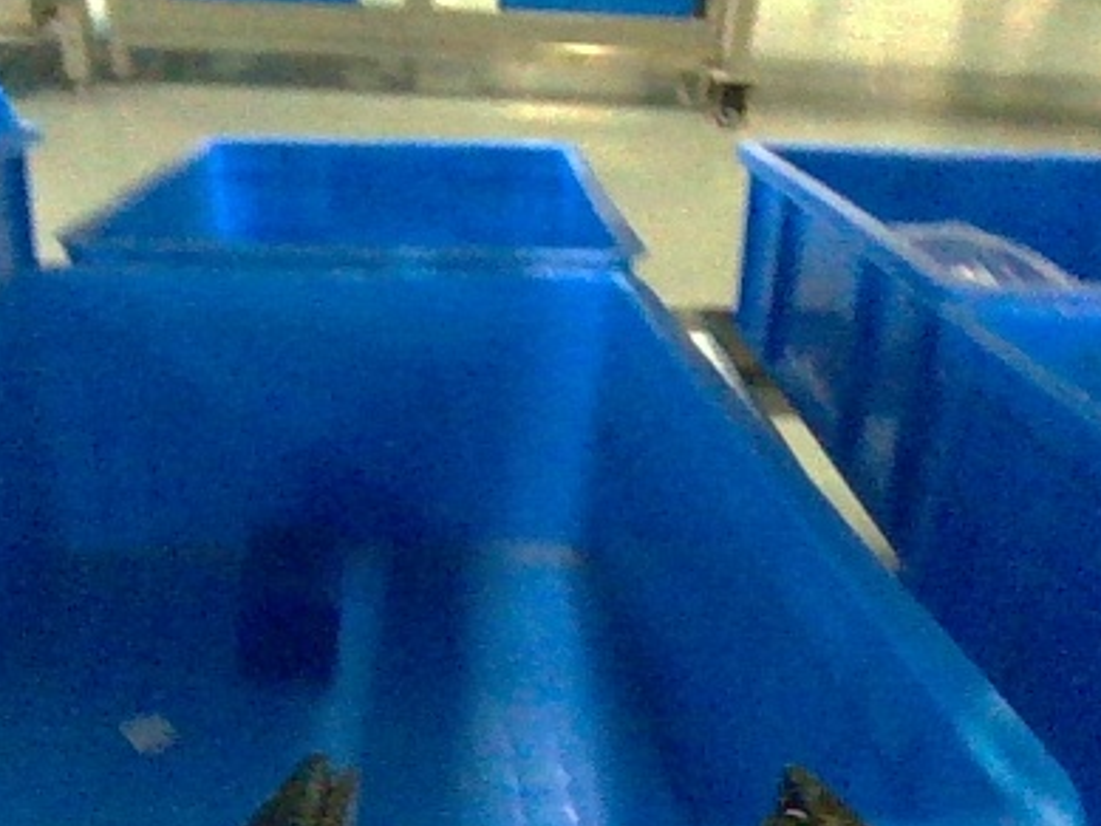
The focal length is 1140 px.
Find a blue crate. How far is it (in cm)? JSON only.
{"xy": [290, 202], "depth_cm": 98.3}
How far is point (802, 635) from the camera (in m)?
0.33
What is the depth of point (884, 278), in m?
0.66
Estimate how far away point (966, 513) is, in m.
0.53
